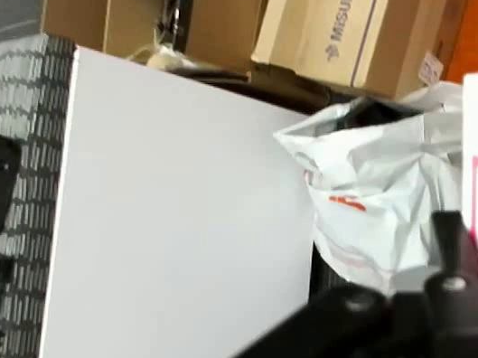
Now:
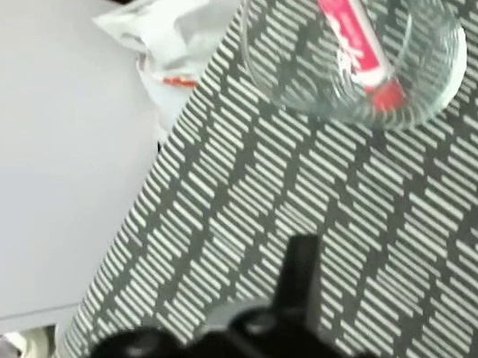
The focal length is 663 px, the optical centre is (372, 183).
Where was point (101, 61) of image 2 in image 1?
[274, 167]
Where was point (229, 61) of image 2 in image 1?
hidden
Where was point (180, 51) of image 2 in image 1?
[350, 178]
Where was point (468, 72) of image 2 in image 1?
out of view
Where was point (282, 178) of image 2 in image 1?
out of view
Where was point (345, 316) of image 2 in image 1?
out of view
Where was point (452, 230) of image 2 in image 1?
out of view
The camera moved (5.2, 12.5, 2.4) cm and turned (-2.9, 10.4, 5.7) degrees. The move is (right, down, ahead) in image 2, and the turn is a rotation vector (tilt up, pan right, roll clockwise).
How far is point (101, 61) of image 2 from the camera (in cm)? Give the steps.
Same point in image 1: (274, 167)
Lens distortion: small
With the camera's turn undone = (274, 167) rotated by (2.9, -10.4, -5.7) degrees = (143, 148)
Disparity in y = 148 - 61 = 87 px
Pixels from centre = 148 - 183 = -35 px
Depth = (focal length × move down - pixels from centre × move ahead) / disparity = (663 × 12.5 - (-35) × 2.4) / 87 = (8287.5 - (-84)) / 87 = 8371.5 / 87 = 96.2 cm
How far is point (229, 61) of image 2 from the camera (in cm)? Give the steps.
Same point in image 1: hidden, so can't triangulate
Estimated depth ≈ 39.5 cm
